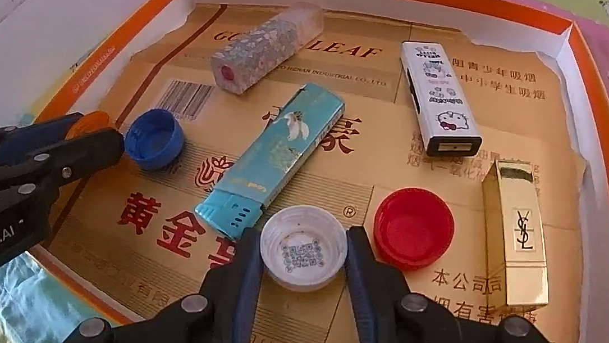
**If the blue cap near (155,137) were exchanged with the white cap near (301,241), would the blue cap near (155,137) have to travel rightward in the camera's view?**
yes

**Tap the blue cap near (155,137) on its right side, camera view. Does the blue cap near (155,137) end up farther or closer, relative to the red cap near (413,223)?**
farther

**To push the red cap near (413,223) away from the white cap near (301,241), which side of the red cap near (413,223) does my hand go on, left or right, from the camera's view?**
left

